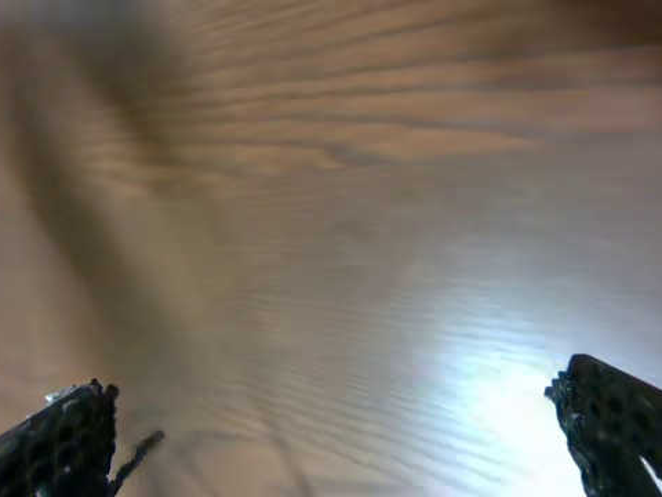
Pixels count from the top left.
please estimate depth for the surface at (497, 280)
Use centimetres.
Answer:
21 centimetres from the camera.
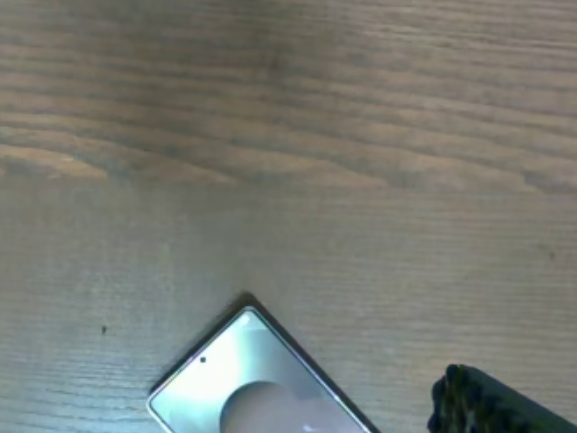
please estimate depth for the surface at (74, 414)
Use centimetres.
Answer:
30 centimetres from the camera.
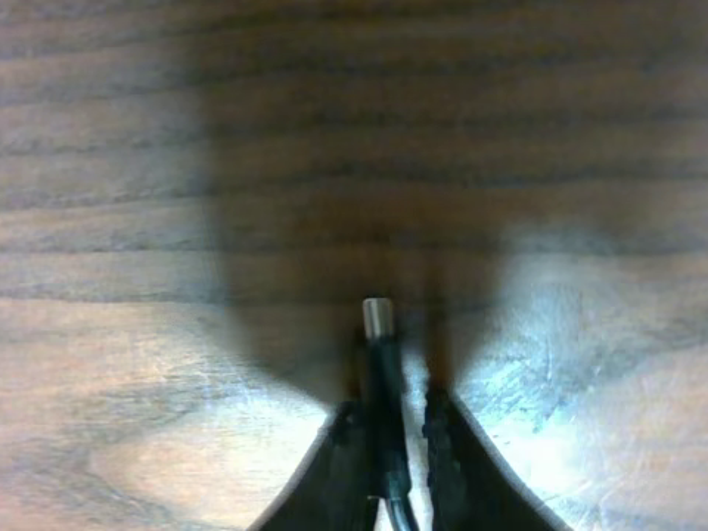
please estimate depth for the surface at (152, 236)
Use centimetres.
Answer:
8 centimetres from the camera.
